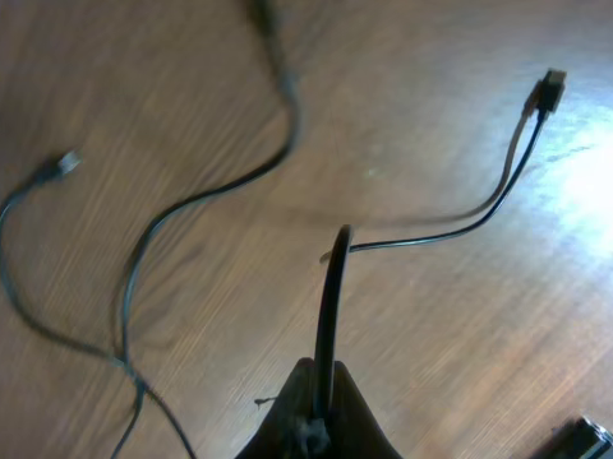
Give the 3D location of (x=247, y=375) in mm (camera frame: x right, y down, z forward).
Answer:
(-42, 104, 297)

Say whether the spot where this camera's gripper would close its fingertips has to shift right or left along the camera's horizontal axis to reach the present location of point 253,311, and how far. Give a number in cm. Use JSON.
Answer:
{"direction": "left", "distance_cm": 3.9}

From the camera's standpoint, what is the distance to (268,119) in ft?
0.772

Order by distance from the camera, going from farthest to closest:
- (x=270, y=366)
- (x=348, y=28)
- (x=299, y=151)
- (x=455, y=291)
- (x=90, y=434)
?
(x=90, y=434) → (x=270, y=366) → (x=455, y=291) → (x=299, y=151) → (x=348, y=28)

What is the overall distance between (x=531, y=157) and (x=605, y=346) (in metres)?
0.160

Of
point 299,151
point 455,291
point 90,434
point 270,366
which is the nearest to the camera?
point 299,151

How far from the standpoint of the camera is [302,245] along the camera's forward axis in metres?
0.262

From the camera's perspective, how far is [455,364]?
0.965 ft

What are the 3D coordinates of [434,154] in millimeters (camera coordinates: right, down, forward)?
(76, -44, 241)

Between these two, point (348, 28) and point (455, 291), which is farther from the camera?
point (455, 291)

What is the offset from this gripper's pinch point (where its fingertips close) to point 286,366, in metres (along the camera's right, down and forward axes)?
(-0.018, 0.063, 0.200)

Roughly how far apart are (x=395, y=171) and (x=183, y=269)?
0.481ft

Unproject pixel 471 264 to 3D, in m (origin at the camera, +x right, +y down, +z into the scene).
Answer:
(0.108, 0.023, 0.266)

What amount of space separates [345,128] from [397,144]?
0.106 feet

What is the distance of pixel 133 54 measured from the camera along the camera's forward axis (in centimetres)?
22.4

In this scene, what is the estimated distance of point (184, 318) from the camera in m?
0.281

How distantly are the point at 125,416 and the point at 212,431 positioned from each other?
0.211 ft

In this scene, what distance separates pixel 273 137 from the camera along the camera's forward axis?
0.239 m

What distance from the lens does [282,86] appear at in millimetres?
229

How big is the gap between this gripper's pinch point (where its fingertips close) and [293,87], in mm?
176

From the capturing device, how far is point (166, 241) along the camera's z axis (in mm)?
262

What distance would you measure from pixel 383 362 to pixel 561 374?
0.135 m

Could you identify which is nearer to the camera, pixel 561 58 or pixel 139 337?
pixel 561 58

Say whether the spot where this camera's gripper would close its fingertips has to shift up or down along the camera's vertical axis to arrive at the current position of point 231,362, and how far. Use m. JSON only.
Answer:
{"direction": "down", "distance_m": 0.059}

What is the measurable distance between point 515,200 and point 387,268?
0.294ft

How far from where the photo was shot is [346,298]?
10.82 inches

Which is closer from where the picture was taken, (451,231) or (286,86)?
(286,86)
